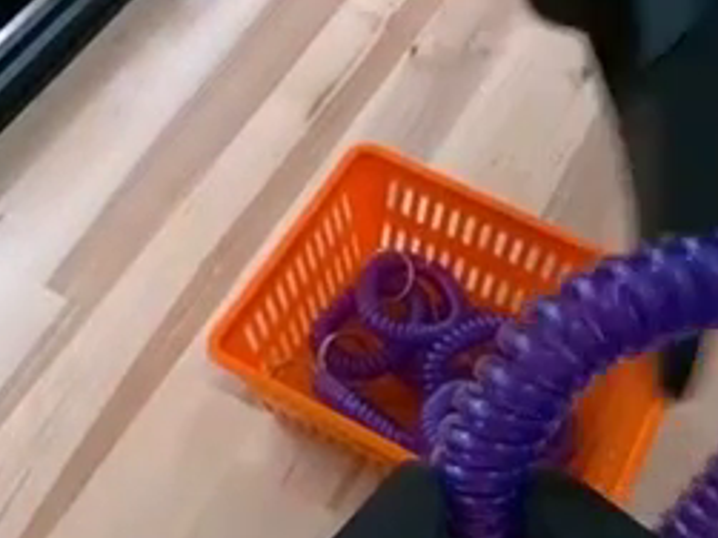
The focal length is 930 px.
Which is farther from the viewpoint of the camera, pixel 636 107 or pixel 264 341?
pixel 264 341

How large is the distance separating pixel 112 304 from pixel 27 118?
0.383 ft

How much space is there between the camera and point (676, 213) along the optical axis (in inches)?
4.02

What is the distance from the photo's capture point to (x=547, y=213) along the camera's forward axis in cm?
43.5

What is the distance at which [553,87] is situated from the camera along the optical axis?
47.9cm

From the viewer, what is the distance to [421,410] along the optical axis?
1.169ft

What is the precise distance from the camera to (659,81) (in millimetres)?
105

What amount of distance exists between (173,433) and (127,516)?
3.7 centimetres

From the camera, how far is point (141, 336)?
1.304 ft

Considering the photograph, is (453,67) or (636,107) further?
(453,67)

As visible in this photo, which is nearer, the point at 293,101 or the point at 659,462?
the point at 659,462

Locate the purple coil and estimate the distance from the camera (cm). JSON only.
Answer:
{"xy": [482, 490], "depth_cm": 9.4}

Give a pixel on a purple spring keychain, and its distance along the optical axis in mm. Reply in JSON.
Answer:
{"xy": [687, 316], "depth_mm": 89}

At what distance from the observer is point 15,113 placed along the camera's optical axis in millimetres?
460

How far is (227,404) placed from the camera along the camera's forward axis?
38.0 centimetres

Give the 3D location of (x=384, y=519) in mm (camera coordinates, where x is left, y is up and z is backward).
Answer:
(-3, -24, -86)

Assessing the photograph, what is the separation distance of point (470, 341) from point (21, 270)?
0.661ft

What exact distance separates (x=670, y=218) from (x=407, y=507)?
4.4 cm

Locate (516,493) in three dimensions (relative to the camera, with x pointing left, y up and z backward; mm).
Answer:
(-17, -24, -95)
